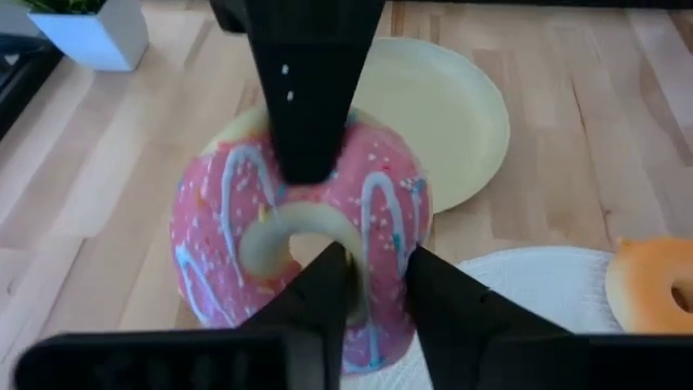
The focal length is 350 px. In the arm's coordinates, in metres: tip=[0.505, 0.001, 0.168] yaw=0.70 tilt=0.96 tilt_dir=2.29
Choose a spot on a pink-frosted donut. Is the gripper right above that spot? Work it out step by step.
Pink-frosted donut: at (304, 229)
Going straight down, the gripper lands at: (381, 258)
Gap right in the image ≈ -0.022 m
Gap up in the image ≈ 0.003 m
Image right, in the arm's axes = (cos(yaw), sin(yaw)) = (cos(0.70), sin(0.70)) = (0.765, 0.644)
Image up, in the arm's axes = (-sin(yaw), cos(yaw)) = (-0.644, 0.765)
Move = gap right * image right + gap up * image up = -0.022 * (0.765, 0.644) + 0.003 * (-0.644, 0.765) = (-0.019, -0.012) m
Target = tip + move = (0.505, 0.001) + (-0.019, -0.012) = (0.486, -0.011) m
Length of the move = sqrt((-0.019)^2 + (-0.012)^2) = 0.022 m
Lined up (within 0.02 m)? 0.022 >= 0.02, so no
